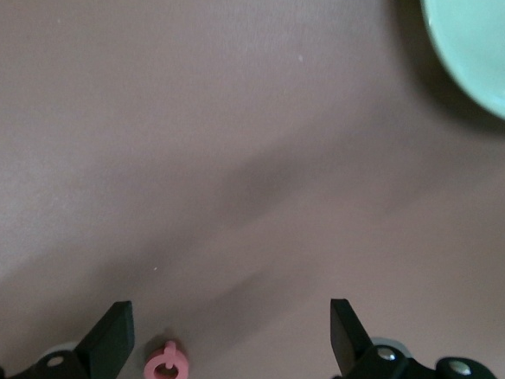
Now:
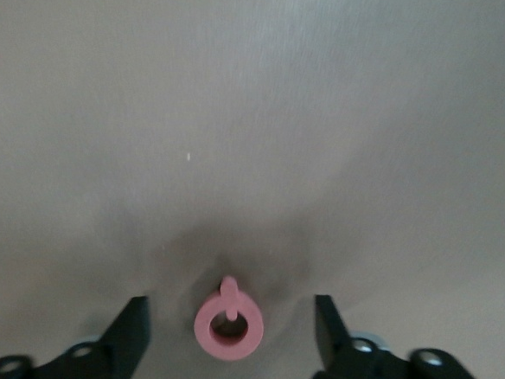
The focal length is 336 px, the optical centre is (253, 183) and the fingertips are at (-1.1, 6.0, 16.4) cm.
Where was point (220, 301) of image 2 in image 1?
[163, 357]
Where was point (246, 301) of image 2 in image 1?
[179, 358]
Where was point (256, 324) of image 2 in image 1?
[183, 373]
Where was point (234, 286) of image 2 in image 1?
[174, 349]
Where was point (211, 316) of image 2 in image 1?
[155, 364]
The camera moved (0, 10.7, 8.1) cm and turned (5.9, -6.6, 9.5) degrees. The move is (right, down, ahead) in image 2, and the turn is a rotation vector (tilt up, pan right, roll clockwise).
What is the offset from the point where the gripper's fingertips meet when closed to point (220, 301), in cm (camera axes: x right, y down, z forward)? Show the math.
Same point in image 1: (163, 357)
Lens distortion: small
With the camera's turn undone = (163, 357) rotated by (-5.9, 6.6, -9.5) degrees = (233, 410)
Parallax in y = 410 − 301 = 109 px
Pixels from centre = 410 − 183 = 227 px
Depth = (focal length × move down − pixels from centre × move ahead) ÷ parallax = (336 × 10.7 − 227 × 8.1) ÷ 109 = (3595.2 − 1838.7) ÷ 109 = 1756.5 ÷ 109 = 16.1 cm
Right of the camera = (x − centre x) × depth ÷ focal length = (220 − 253) × 16.1 ÷ 336 = -1.6 cm
Down from the camera = (y − centre y) × depth ÷ focal length = (301 − 183) × 16.1 ÷ 336 = 5.7 cm
From the fingertips = (right, down, depth) − fingertips = (-1.6, 5.7, 16.1) − (-1.1, 6.0, 16.4) = (-0.5, -0.3, -0.3) cm
Between the fingers? yes
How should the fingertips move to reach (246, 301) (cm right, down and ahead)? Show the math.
Same point in image 1: (179, 358)
Lens distortion: small
With the camera's turn undone = (179, 358) rotated by (-5.9, 6.6, -9.5) degrees = (249, 409)
Parallax in y = 409 − 301 = 108 px
Pixels from centre = 409 − 183 = 226 px
Depth = (focal length × move down − pixels from centre × move ahead) ÷ parallax = (336 × 10.7 − 226 × 8.1) ÷ 108 = (3595.2 − 1830.6) ÷ 108 = 1764.6 ÷ 108 = 16.3 cm
Right of the camera = (x − centre x) × depth ÷ focal length = (246 − 253) × 16.3 ÷ 336 = -0.3 cm
Down from the camera = (y − centre y) × depth ÷ focal length = (301 − 183) × 16.3 ÷ 336 = 5.7 cm
From the fingertips = (right, down, depth) − fingertips = (-0.3, 5.7, 16.3) − (-1.1, 6.0, 16.4) = (0.8, -0.3, -0.1) cm
Between the fingers? yes
